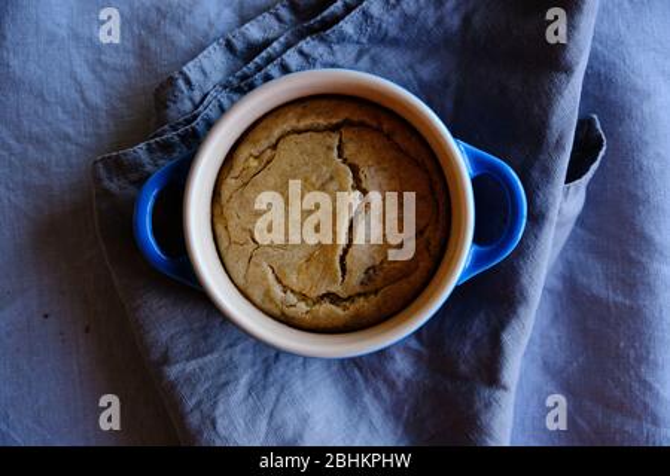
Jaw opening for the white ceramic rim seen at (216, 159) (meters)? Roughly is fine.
0.10 m
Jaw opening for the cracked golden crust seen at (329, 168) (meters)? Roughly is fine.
0.08 m
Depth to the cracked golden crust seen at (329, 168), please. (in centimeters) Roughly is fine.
41 cm
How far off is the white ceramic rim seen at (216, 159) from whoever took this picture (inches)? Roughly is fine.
16 in
